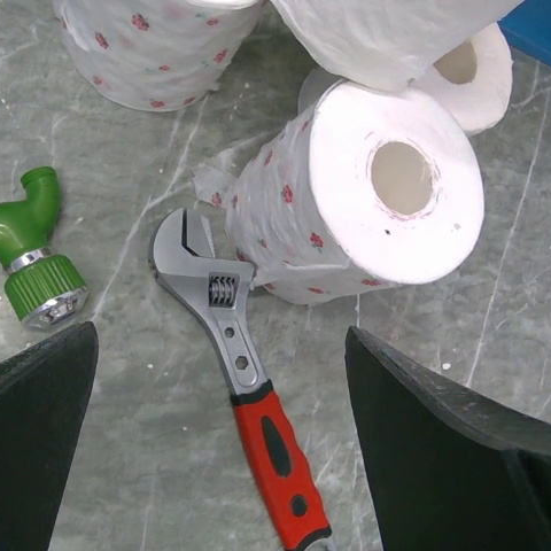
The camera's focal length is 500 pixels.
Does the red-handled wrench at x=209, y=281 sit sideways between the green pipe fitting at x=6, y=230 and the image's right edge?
yes

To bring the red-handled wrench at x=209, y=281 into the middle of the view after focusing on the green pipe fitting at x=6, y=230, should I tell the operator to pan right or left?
right

